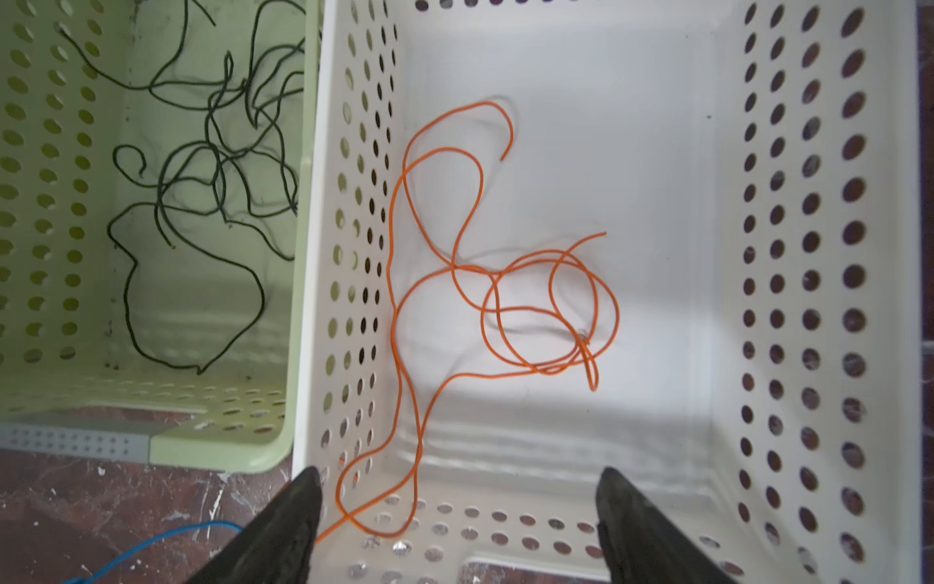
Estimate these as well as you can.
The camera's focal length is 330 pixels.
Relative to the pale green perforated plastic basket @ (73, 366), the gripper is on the right.
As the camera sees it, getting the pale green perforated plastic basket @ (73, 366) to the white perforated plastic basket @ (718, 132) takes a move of 40.1 cm to the right, 13.0 cm up and 3.0 cm back.
